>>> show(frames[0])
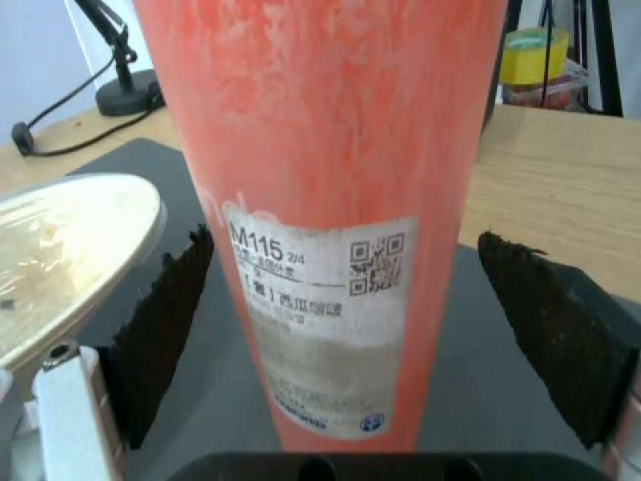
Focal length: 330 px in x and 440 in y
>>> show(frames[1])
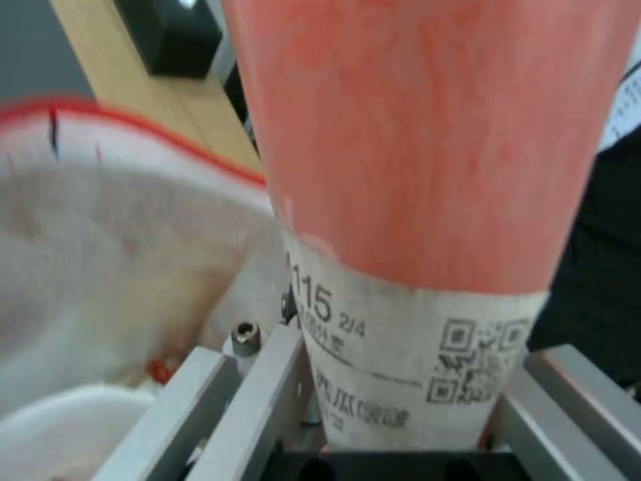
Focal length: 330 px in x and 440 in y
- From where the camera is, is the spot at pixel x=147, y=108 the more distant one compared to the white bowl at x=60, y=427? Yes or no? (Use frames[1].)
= yes
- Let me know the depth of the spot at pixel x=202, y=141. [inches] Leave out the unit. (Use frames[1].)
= 24.3
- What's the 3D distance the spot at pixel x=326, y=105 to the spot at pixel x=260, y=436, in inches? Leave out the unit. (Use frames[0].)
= 5.3
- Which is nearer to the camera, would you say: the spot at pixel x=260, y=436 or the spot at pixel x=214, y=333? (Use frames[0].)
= spot at pixel x=260, y=436
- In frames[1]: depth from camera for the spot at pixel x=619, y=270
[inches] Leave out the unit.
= 21.7
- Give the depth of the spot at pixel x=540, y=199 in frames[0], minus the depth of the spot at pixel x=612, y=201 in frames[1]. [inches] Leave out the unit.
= -11.1
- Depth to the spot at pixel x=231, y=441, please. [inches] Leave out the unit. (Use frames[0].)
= 6.0
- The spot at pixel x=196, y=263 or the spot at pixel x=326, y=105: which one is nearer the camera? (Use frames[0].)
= spot at pixel x=326, y=105
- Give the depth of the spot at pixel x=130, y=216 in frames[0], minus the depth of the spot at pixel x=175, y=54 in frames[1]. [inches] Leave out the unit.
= -14.2
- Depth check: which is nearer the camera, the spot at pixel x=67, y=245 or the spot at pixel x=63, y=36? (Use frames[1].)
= spot at pixel x=67, y=245
